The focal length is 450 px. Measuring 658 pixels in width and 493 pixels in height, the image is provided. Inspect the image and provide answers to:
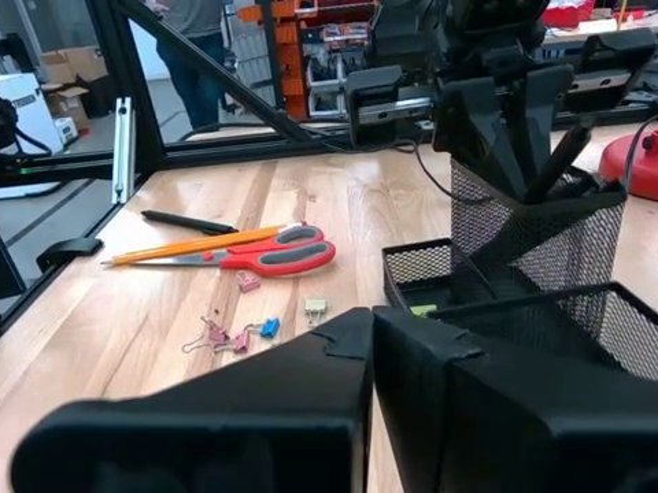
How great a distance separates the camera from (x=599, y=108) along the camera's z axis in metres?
0.29

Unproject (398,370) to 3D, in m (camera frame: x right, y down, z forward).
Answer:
(0.012, 0.022, 0.078)

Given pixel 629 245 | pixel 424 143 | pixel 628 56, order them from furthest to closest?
1. pixel 424 143
2. pixel 629 245
3. pixel 628 56

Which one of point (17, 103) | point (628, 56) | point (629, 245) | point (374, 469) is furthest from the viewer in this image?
point (17, 103)

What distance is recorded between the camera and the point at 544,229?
0.756 ft

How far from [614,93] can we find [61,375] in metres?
0.41

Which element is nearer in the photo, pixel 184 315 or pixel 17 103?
pixel 184 315

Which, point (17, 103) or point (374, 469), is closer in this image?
point (374, 469)

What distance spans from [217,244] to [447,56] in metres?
0.26

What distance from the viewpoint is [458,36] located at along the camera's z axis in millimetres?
262

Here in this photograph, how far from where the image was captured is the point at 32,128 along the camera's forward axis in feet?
9.51

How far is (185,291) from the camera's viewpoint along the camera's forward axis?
1.201 ft

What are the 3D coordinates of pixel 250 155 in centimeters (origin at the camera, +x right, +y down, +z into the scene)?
(-11.3, -13.1, 63.5)

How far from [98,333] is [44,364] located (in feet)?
0.13

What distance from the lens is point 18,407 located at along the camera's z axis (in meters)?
0.27

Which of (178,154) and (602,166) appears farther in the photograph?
(178,154)

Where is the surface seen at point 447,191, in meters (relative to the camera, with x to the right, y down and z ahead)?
(0.127, -0.059, 0.473)

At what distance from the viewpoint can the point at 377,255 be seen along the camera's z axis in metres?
0.38

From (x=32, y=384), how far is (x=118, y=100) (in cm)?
42.0

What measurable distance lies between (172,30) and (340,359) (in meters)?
0.61

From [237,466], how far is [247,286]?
0.32m

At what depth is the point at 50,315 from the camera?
0.35m

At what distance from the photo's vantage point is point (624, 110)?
2.008 ft
